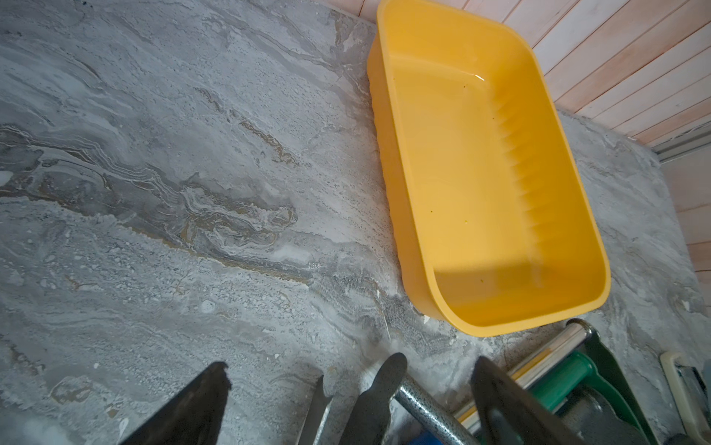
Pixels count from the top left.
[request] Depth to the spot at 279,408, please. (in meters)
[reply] approximately 0.206 m
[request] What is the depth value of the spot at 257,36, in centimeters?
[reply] approximately 29.1 cm
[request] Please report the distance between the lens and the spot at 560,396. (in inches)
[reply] approximately 10.8 in
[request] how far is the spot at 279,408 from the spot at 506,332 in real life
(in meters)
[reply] approximately 0.199 m
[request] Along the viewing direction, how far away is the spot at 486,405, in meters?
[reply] approximately 0.084 m
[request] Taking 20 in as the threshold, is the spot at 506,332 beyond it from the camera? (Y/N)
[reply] N
